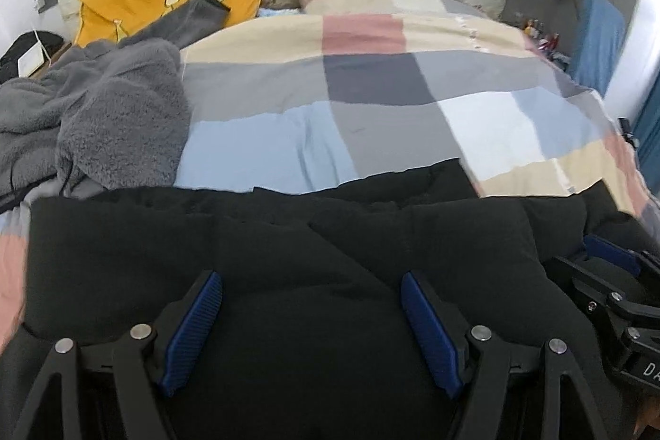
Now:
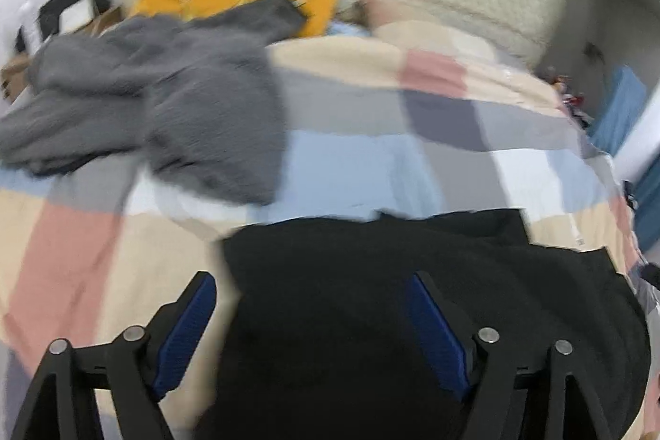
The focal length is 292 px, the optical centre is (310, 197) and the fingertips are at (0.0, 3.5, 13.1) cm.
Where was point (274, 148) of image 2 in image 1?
[167, 144]
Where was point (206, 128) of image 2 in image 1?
[99, 138]
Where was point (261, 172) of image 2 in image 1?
[153, 171]
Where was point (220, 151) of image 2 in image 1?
[111, 157]
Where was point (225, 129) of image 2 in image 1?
[116, 135]
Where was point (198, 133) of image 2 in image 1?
[91, 145]
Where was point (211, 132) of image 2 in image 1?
[103, 140]
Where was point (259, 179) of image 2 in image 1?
[150, 178]
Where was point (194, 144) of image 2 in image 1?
[88, 156]
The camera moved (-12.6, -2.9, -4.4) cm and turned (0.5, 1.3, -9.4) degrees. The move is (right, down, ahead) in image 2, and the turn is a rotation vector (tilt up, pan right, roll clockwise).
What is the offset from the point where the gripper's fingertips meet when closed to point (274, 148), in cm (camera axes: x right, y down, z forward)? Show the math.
In image 1: (167, 144)
Lens distortion: too large to triangulate
Estimated depth ≈ 36.9 cm
Right of the camera = (x - centre x) × depth / focal length = (274 - 310) × 36.9 / 292 = -4.5 cm
Down from the camera = (y - centre y) × depth / focal length = (148 - 197) × 36.9 / 292 = -6.2 cm
Offset = (right, down, depth) - fingertips = (-4.5, -6.2, 36.9) - (0.0, 3.5, 13.1) = (-4.5, -9.7, 23.8) cm
Would the fingertips close on that exact spot? no
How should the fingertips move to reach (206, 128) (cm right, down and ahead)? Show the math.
In image 1: (99, 138)
Lens distortion: too large to triangulate
Estimated depth ≈ 31.5 cm
Right of the camera ≈ -11.9 cm
Down from the camera ≈ -8.0 cm
Offset = (right, down, depth) - fingertips = (-11.9, -8.0, 31.5) - (0.0, 3.5, 13.1) = (-11.9, -11.5, 18.4) cm
Would the fingertips close on that exact spot? no
